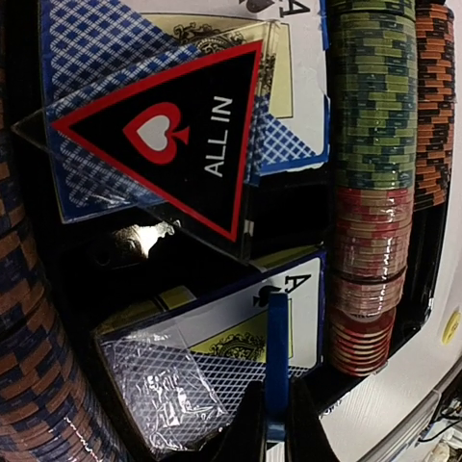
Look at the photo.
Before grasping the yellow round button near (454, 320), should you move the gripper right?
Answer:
yes
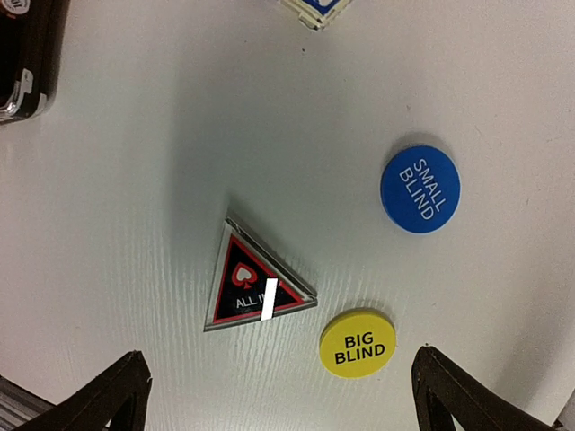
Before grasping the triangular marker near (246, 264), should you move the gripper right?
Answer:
no
